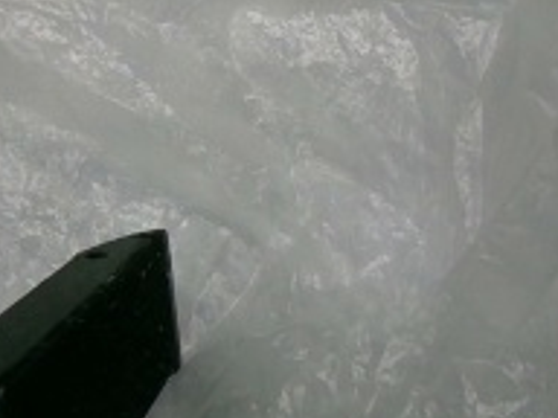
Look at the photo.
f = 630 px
Checking point (181, 137) against point (507, 352), the one with less depth is point (507, 352).
Measured in 3D, the distance from point (181, 137) to point (507, 352) is 0.07 meters.
Checking point (393, 161) against point (539, 341), the one with less depth is point (539, 341).
From where the picture was taken, point (480, 402) is about 0.09 meters away.
Along the camera's viewing axis, point (332, 262) is 0.11 meters out.
Along the camera's viewing axis, point (263, 47) is 0.13 meters out.
Measured in 3D, the distance from point (263, 47) to point (539, 341) is 0.08 meters.
As the crow flies, point (332, 262) to point (393, 161) is 0.02 meters.
